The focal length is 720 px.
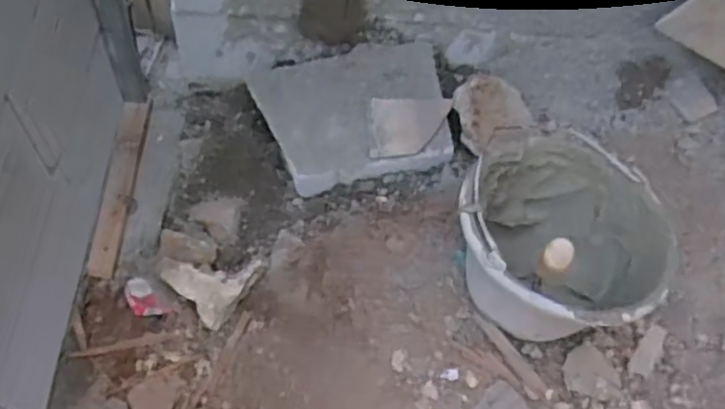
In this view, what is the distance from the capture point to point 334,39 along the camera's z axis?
1126 mm

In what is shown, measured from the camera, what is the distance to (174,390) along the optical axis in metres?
1.029

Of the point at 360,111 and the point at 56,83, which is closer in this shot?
the point at 56,83

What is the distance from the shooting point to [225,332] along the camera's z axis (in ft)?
3.562

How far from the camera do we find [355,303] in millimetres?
959

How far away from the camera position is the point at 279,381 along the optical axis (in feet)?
3.292

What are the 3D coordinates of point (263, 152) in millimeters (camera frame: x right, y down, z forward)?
(-166, -87, 1216)

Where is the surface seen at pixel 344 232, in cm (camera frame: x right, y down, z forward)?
(-2.6, 4.2, 107.1)

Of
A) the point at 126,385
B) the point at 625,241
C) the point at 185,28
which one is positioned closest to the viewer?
the point at 625,241

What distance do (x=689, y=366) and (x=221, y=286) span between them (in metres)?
0.649

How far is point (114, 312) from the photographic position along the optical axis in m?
1.079

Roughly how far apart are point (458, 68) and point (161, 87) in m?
0.510

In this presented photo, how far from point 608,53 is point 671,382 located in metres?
0.506

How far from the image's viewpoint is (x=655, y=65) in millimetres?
1107

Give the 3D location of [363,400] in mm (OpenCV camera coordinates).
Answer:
(2, 251, 926)

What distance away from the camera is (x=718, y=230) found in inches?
39.64

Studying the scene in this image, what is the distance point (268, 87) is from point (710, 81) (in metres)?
0.677

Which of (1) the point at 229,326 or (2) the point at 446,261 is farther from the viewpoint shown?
(1) the point at 229,326

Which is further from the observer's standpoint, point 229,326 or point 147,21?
point 147,21

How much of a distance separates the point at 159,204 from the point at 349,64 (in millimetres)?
378

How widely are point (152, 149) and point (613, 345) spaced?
30.25 inches

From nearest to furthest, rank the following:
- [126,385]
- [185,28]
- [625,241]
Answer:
[625,241] < [126,385] < [185,28]

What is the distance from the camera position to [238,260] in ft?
3.719
